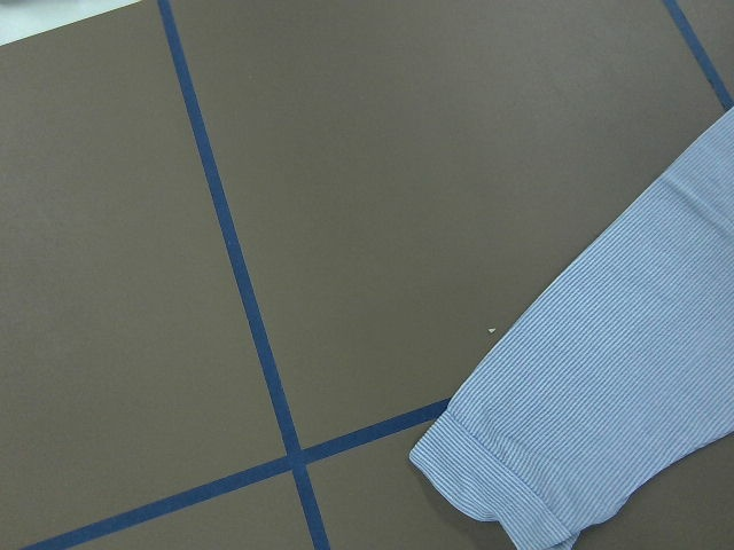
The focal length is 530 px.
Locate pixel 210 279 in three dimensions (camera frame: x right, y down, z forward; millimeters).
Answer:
(-116, 1, 395)

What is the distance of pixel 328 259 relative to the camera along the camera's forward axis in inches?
15.61

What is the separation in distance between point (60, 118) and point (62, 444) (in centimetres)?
25.5

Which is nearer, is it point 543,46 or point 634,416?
point 634,416

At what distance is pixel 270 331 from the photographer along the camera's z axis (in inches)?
15.16

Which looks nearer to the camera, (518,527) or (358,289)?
(518,527)

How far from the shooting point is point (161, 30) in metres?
0.448

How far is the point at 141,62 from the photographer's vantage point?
44.1cm

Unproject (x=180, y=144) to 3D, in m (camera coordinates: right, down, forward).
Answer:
(-0.148, -0.105, 0.422)

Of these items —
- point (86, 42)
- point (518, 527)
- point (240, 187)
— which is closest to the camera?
point (518, 527)

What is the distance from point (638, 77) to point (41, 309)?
49.3 centimetres

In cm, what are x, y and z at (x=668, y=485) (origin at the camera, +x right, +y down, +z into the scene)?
(20.0, 13.8, 35.4)

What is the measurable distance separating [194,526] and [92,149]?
0.968ft

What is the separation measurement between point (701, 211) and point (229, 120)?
36.5 centimetres

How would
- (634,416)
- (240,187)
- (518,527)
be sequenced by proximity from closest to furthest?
(518,527) < (634,416) < (240,187)

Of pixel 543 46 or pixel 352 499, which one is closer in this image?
pixel 352 499

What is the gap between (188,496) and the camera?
0.359 m

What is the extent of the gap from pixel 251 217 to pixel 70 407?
7.33 inches

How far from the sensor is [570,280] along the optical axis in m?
0.386

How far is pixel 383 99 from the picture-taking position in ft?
1.399

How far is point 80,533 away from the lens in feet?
1.165

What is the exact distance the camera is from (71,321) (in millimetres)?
390

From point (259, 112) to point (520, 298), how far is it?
0.249 m
